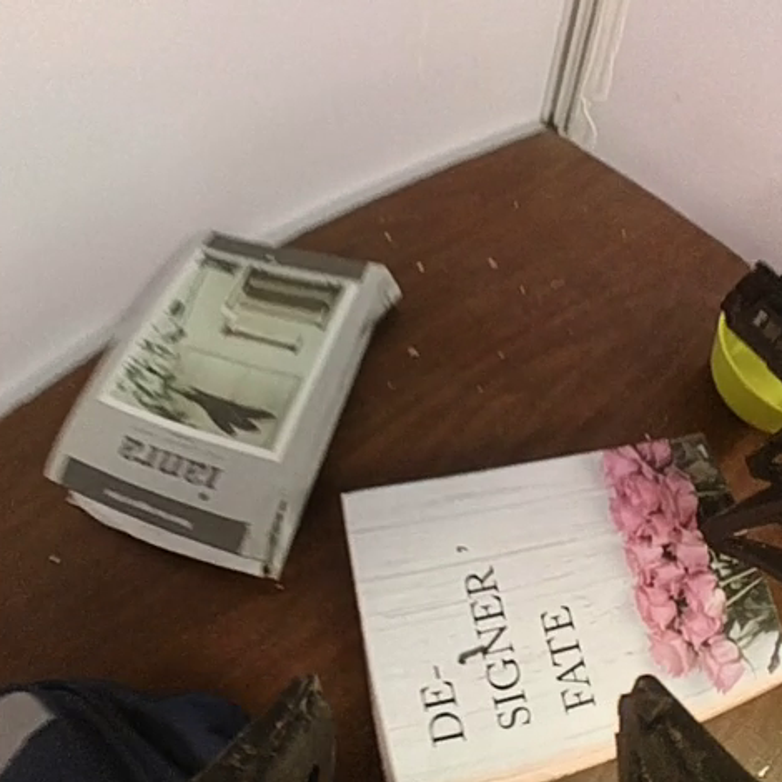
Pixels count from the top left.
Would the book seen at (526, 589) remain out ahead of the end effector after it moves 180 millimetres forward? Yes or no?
No
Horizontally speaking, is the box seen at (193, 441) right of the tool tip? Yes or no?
No
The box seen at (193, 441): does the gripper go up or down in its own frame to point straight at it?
Down
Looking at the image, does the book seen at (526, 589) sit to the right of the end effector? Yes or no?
Yes
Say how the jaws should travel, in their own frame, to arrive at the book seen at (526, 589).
Right by 26 millimetres, down by 99 millimetres, forward by 143 millimetres
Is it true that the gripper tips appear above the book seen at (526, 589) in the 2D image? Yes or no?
No
